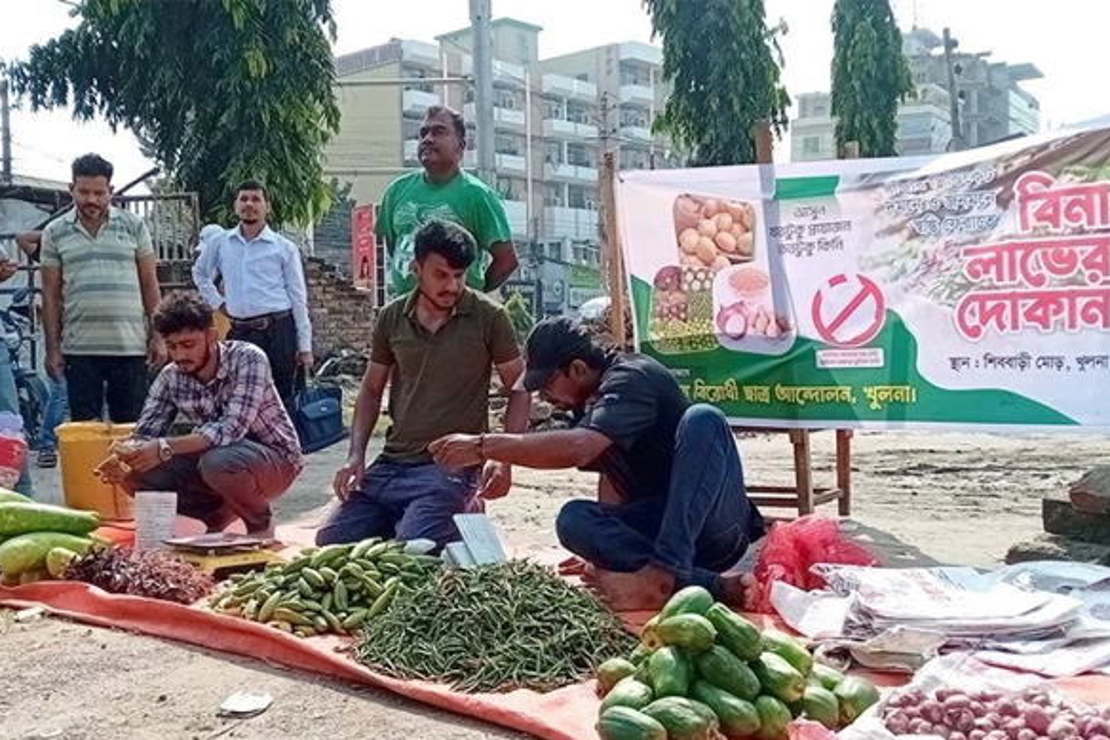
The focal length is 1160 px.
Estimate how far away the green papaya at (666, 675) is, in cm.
279.5
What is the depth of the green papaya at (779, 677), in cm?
280.9
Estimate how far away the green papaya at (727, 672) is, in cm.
278.5
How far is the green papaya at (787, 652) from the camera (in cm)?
296.1
